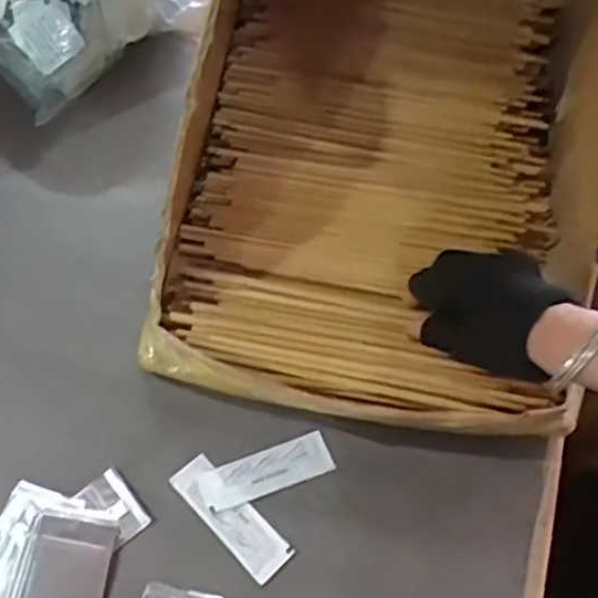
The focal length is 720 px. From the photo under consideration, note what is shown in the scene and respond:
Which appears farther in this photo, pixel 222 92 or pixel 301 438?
pixel 222 92

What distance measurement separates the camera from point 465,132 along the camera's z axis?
2.015 ft

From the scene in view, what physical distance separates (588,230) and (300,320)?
227 millimetres

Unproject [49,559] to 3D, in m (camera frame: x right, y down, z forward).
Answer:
(-0.157, 0.164, 0.445)

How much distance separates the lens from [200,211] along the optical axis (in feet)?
1.95

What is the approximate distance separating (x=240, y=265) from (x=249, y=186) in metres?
0.07

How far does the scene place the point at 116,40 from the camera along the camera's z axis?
69.4cm

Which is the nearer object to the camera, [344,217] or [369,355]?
[369,355]

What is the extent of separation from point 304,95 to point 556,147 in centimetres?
22.4

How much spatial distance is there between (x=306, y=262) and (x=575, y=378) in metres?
0.22

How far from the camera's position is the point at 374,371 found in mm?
507

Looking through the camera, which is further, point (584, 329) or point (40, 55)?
point (40, 55)

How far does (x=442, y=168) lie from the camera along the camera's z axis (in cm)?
60.5

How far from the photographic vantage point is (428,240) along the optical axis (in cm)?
58.4

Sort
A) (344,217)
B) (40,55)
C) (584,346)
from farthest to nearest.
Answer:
(40,55) → (344,217) → (584,346)

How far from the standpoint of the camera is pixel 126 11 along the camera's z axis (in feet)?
2.22

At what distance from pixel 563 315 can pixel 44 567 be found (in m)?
0.36

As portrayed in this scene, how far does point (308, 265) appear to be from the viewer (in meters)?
0.57

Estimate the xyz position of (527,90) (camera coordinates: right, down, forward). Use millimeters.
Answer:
(207, -189, 660)

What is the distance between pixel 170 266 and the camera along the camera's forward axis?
1.853 feet

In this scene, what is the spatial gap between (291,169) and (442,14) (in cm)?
22.8

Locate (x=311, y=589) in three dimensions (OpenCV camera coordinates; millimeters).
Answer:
(8, 185, 456)

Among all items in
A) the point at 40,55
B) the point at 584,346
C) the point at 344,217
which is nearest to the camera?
the point at 584,346
